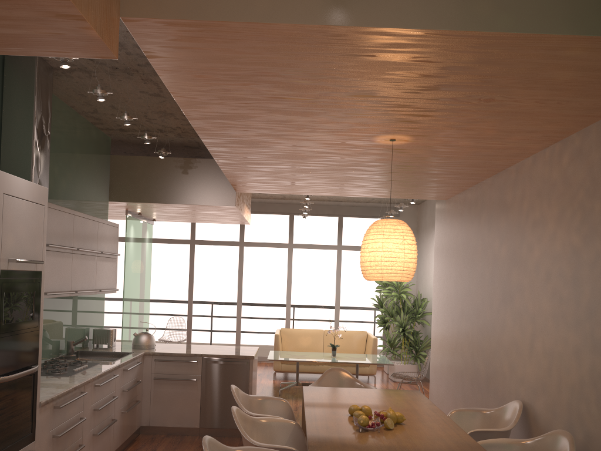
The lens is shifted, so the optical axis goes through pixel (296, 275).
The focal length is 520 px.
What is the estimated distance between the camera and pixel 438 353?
6.48 meters

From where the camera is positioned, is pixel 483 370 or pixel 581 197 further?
pixel 483 370

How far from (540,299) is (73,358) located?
4333 millimetres

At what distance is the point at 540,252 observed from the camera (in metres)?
3.87

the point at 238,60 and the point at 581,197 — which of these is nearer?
the point at 238,60

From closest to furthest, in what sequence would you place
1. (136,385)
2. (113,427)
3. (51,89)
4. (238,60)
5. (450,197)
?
(238,60) → (51,89) → (113,427) → (136,385) → (450,197)

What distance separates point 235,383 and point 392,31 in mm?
4254

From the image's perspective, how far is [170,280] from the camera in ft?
35.3

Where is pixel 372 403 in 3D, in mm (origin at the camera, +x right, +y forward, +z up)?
(584, 4003, -988)

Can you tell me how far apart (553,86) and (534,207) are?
1.49m

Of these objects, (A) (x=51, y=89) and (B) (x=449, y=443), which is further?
(A) (x=51, y=89)

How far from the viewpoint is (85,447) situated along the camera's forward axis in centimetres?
412

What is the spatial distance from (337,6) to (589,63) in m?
1.21

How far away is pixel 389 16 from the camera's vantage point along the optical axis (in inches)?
83.6

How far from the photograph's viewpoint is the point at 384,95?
289 centimetres

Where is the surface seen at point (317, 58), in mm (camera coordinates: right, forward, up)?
(100, 2438, 1023)

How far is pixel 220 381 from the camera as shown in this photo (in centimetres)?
564

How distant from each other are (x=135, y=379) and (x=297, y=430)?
2302 millimetres

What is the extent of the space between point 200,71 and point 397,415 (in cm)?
243

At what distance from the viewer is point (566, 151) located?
11.7 feet

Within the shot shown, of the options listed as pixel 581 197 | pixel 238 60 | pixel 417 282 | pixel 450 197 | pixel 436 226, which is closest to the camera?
pixel 238 60

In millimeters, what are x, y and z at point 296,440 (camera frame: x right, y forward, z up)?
(-6, 3800, -1209)

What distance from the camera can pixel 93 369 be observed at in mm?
4511
